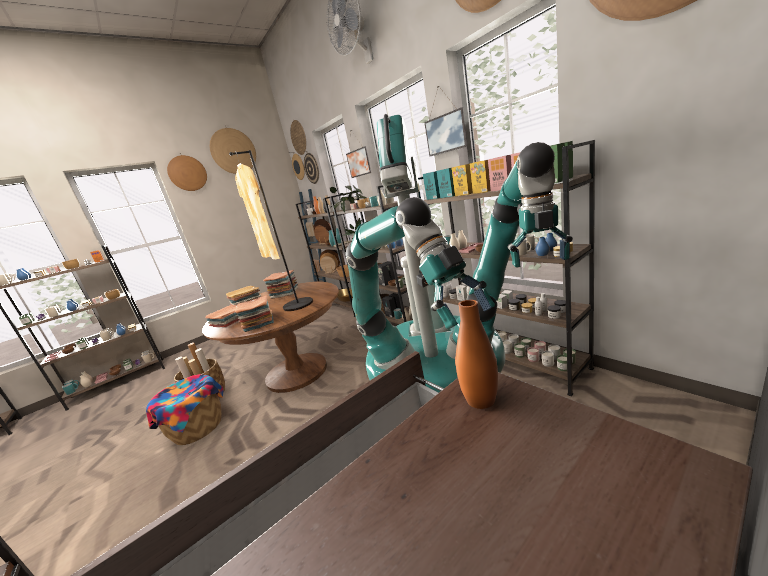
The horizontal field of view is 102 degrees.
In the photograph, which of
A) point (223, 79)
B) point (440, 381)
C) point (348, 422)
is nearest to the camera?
point (348, 422)

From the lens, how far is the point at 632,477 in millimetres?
443

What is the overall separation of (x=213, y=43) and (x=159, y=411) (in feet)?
14.588

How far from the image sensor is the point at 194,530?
597mm

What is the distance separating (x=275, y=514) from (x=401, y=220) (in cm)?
69.4

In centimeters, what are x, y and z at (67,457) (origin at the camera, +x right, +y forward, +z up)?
(-260.0, 255.6, -139.2)

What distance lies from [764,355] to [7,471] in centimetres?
524.4

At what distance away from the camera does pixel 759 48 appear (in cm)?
128.6

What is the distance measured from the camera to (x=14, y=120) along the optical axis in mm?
3103

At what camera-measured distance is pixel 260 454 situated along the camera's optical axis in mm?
668

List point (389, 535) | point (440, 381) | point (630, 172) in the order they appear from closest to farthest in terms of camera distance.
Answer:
point (389, 535) → point (440, 381) → point (630, 172)

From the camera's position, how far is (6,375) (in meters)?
3.285

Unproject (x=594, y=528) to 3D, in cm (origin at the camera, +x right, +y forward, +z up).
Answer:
(26.7, 39.5, -30.5)

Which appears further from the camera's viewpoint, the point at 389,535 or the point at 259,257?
the point at 259,257

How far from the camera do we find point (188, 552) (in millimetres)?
586

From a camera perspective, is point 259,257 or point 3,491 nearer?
point 3,491

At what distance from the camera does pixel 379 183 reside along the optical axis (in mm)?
3606

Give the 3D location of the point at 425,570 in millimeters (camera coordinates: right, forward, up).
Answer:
(52, 390, -354)

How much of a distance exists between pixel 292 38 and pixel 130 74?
6.242ft

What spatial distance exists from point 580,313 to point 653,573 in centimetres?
194.5

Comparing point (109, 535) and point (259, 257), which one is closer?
point (109, 535)

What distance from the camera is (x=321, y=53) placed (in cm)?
340.2

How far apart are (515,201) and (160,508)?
8.397 ft
